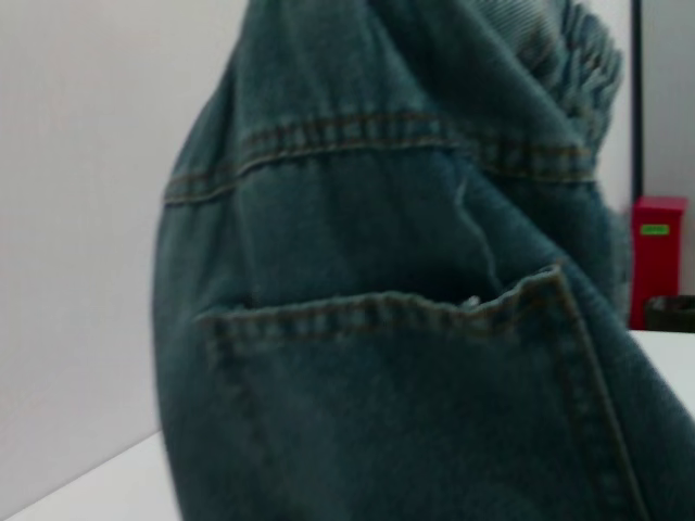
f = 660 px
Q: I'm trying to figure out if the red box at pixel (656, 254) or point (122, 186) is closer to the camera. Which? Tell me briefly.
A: That would be point (122, 186).
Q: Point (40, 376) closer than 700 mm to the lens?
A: Yes.
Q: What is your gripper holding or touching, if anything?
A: I can't see my gripper's fingers in this view, so I can't tell whether it is holding the denim in front of the camera.
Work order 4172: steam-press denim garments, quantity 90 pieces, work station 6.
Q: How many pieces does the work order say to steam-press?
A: The work order says to steam-press 90 pieces.
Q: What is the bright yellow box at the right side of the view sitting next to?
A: The box at the right is red or pinkish-red rather than yellow, and it is next to a dark object.
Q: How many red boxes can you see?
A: Just one
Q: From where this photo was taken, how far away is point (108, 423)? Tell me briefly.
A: I'd say 477 mm.
